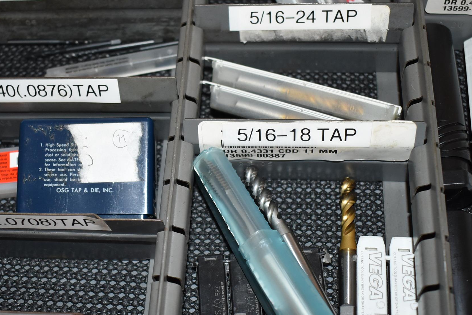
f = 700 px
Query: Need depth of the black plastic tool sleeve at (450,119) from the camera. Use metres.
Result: 0.318
